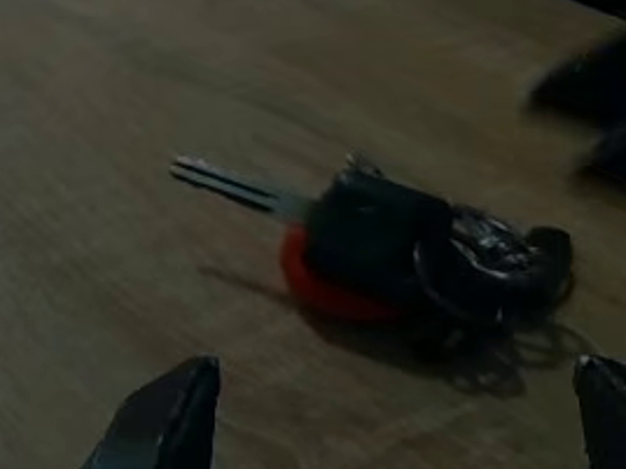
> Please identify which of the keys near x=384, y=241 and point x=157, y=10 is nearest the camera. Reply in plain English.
Checking the keys near x=384, y=241 against point x=157, y=10, the one with less depth is the keys near x=384, y=241.
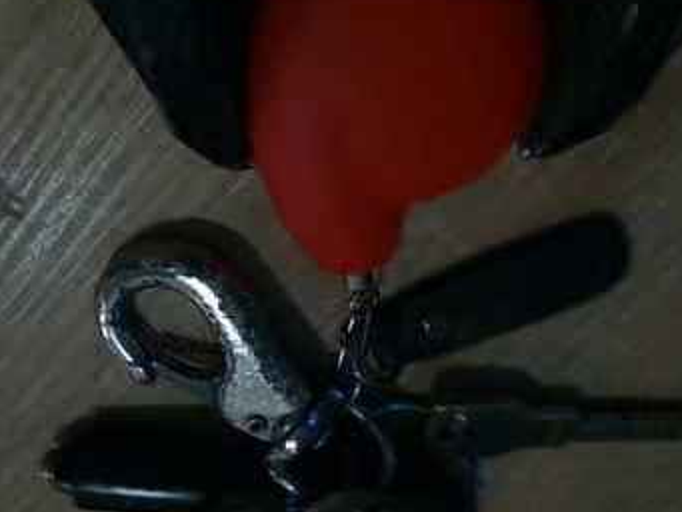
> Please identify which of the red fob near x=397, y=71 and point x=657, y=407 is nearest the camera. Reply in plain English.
Checking the red fob near x=397, y=71 against point x=657, y=407, the one with less depth is the red fob near x=397, y=71.
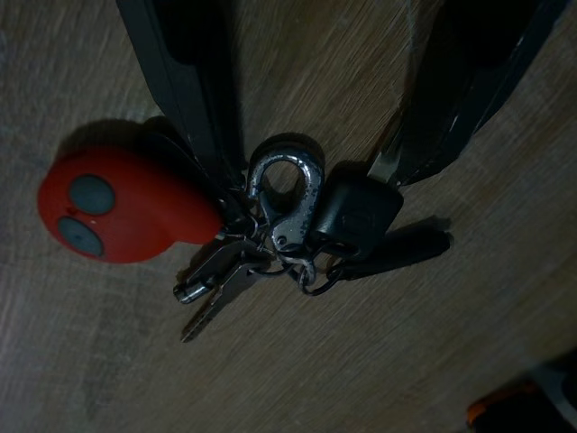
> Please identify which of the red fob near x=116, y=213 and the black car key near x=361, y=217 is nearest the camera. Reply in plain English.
Checking the red fob near x=116, y=213 against the black car key near x=361, y=217, the one with less depth is the red fob.
